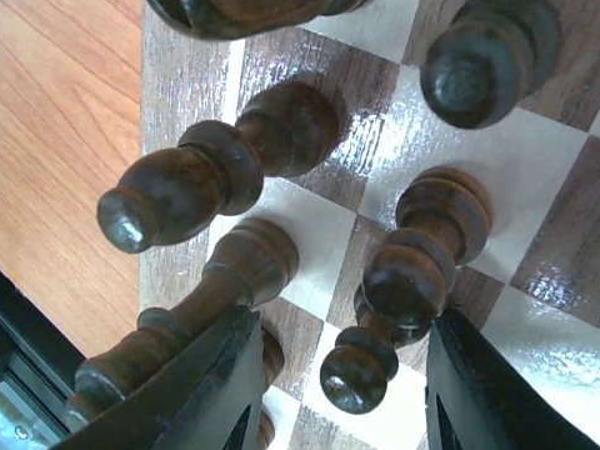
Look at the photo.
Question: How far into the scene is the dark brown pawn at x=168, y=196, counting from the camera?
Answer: 59mm.

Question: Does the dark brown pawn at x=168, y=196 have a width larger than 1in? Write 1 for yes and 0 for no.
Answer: 0

